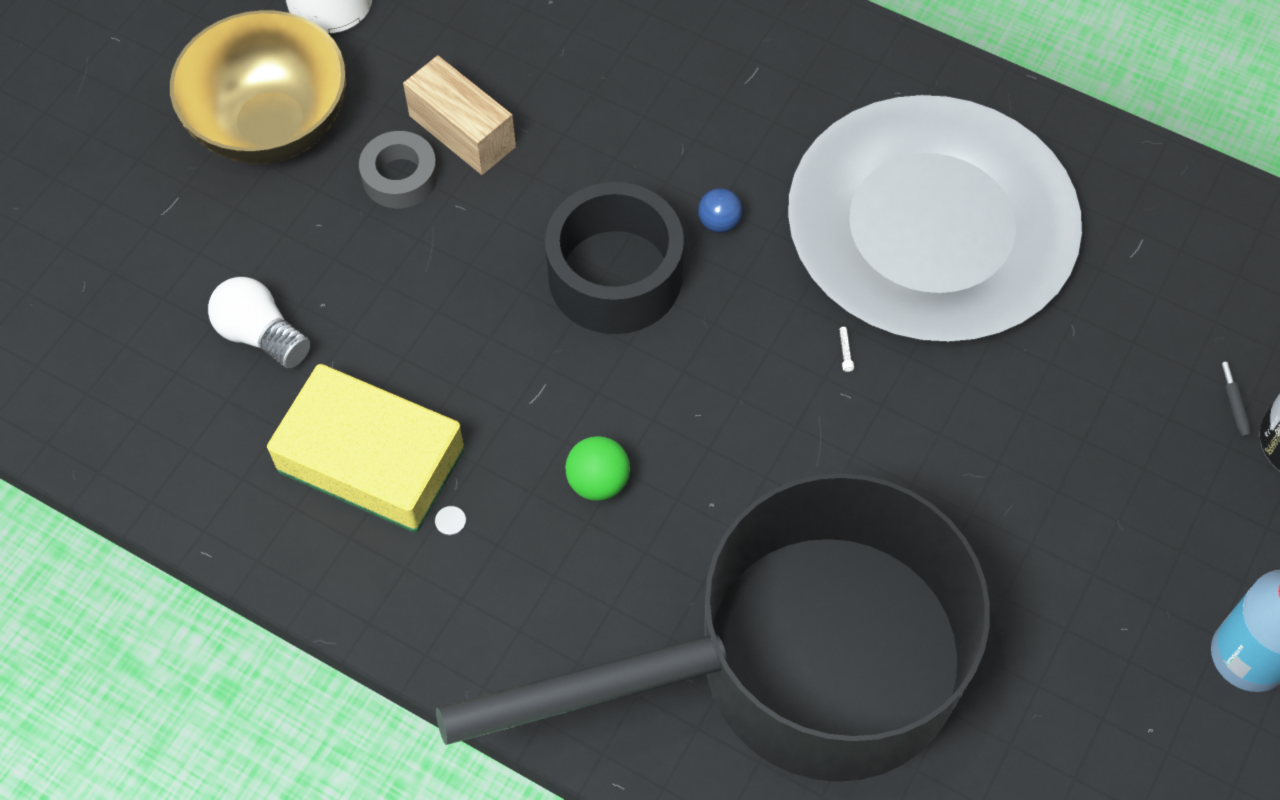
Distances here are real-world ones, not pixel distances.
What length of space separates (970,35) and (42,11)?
1162 mm

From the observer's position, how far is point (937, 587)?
3.811ft

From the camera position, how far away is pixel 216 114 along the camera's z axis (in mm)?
1344

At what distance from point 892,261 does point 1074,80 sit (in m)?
0.952

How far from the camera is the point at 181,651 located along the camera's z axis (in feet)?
5.937

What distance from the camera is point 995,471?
3.991ft

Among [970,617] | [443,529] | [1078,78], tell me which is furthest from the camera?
[1078,78]

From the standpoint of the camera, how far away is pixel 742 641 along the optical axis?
115.7 centimetres

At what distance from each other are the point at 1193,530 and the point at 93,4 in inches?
35.97

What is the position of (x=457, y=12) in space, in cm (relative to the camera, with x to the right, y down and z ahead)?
(-14.2, -30.2, 140.0)

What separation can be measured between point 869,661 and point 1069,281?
1.077 feet

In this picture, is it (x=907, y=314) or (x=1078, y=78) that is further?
(x=1078, y=78)

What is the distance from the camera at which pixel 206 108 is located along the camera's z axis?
1.339 meters

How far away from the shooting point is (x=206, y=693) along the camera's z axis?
178.9 centimetres

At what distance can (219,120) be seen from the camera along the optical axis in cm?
134.4

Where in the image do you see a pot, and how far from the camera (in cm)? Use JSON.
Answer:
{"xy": [807, 634], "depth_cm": 115.9}

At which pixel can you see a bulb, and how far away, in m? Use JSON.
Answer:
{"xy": [255, 320], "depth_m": 1.229}

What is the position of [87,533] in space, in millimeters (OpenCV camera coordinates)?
(-575, 139, 1869)

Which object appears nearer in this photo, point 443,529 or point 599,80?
point 443,529
